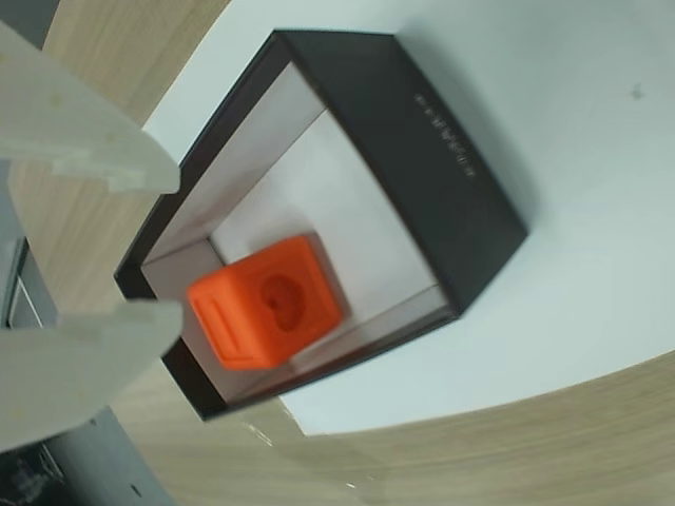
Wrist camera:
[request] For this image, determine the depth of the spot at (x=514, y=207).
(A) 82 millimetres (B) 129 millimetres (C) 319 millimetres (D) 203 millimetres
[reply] (D) 203 millimetres
